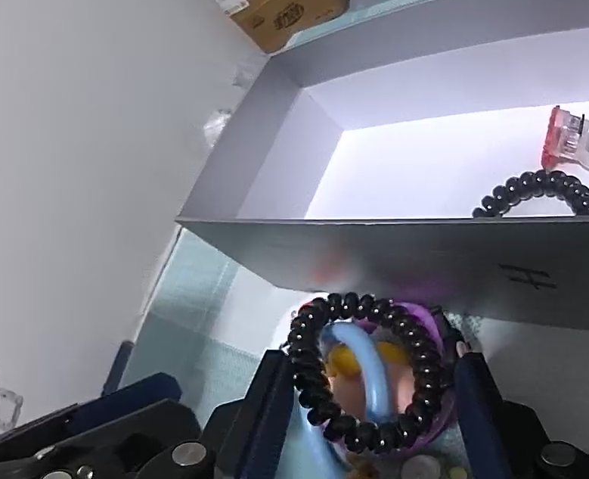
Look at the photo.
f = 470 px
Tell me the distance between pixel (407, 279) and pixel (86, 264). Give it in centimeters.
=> Approx. 98.9 centimeters
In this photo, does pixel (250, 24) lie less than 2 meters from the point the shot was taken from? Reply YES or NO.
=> YES
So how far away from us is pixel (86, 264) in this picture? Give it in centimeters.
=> Approx. 98.3 centimeters
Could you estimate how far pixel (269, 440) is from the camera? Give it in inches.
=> Approx. 3.6 inches
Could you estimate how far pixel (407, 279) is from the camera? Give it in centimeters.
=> Approx. 13.6 centimeters
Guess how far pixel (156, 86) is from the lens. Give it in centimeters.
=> Approx. 106.7 centimeters
